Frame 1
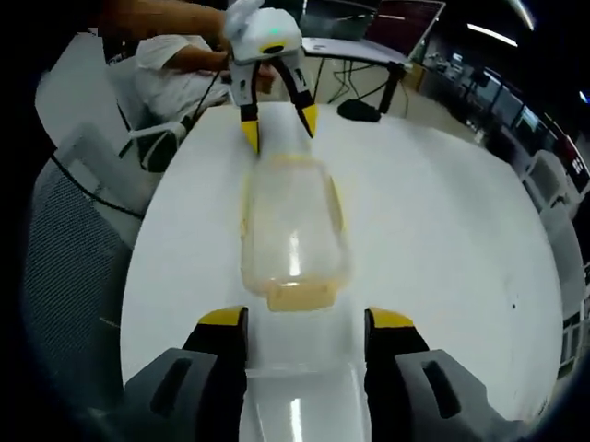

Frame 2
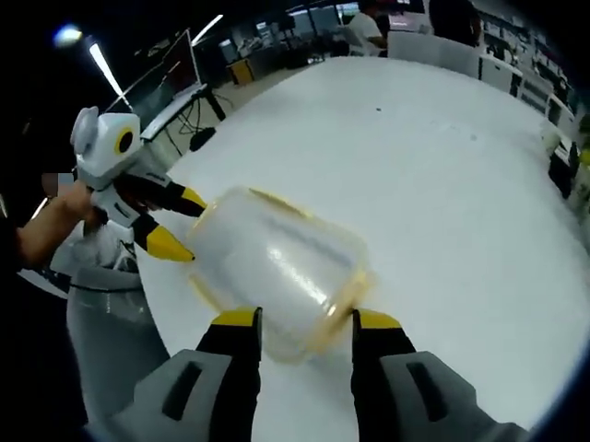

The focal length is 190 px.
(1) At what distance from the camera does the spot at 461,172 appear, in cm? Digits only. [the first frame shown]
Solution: 32.5
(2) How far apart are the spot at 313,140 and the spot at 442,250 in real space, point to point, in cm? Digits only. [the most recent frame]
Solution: 27.8
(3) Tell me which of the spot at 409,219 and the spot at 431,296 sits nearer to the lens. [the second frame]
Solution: spot at 431,296
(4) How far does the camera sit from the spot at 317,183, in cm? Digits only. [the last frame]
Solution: 27.4
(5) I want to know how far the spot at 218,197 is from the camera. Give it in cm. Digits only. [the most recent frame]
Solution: 33.1
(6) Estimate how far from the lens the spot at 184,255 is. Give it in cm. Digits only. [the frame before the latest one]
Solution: 18.7
